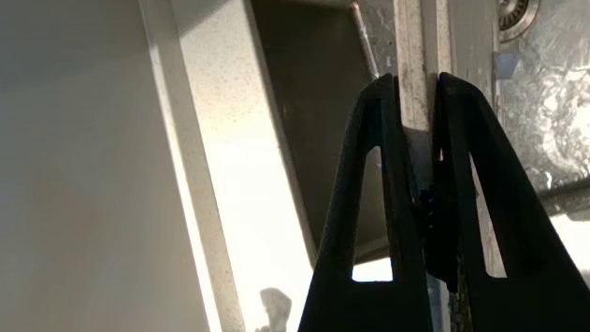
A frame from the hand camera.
**Question:** how far is it point <154, 164> to point <20, 115>
In cm, please. Just the number.
**Answer:** 20.5

**Question:** how far is it point <88, 43> to point <153, 55>
In cm, please. Just the number.
**Answer:** 10.5

**Question:** how far is it point <290, 260> to point <533, 145>
In cm, please. Just the number.
**Answer:** 37.3

